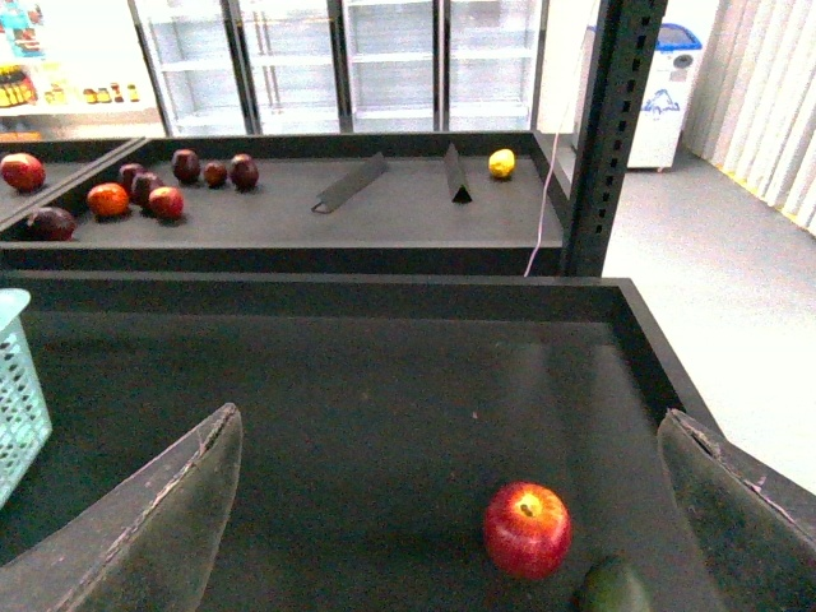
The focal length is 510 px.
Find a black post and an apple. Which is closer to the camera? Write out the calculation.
Black post: at (627, 22), depth ≈ 59.6 cm
Apple: at (528, 525), depth ≈ 44.4 cm
Depths: 44.4 < 59.6
Closer: apple
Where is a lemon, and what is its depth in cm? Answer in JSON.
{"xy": [502, 160], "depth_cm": 133.0}
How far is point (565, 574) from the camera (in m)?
0.471
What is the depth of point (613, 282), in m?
0.786
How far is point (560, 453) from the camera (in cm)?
59.6
